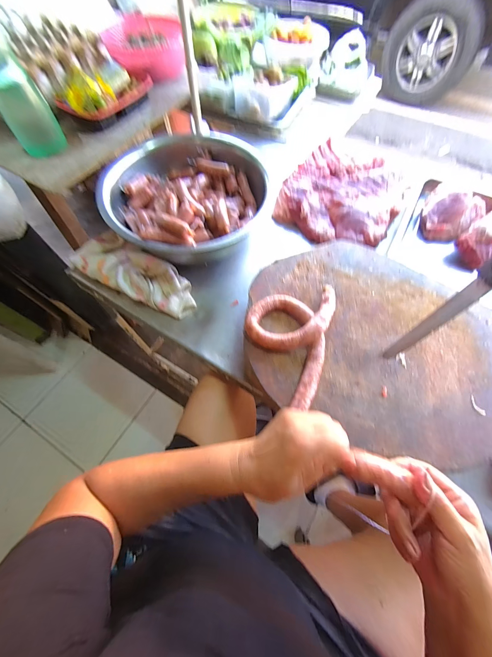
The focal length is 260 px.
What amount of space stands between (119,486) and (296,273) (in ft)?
1.42

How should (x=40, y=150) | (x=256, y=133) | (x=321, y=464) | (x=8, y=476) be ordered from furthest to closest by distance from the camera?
(x=8, y=476), (x=256, y=133), (x=40, y=150), (x=321, y=464)

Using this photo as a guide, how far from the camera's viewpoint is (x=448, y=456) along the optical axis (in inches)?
14.37

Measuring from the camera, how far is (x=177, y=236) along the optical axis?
50.2cm

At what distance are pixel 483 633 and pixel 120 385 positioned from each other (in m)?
1.21

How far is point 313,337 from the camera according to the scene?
413mm

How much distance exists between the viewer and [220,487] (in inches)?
11.02

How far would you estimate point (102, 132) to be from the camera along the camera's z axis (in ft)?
2.01

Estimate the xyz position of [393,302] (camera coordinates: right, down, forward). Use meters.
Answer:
(0.273, -0.048, 0.480)

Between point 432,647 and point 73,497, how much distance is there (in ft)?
1.31

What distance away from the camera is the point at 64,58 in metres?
0.60

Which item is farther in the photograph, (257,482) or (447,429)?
(447,429)

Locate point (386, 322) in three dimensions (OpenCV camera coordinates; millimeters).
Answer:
(250, -11, 463)

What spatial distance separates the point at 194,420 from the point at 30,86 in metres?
0.71

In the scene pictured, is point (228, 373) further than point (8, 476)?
No

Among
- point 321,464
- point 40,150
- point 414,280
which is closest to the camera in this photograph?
point 321,464

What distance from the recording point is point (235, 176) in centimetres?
65.3

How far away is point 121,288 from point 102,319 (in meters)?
0.75

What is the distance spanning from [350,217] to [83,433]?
1258mm

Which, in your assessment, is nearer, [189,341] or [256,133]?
[189,341]

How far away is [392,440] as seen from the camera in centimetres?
37.2

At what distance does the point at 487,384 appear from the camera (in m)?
0.41

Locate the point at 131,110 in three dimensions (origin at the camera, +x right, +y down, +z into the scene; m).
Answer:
(-0.282, -0.534, 0.638)
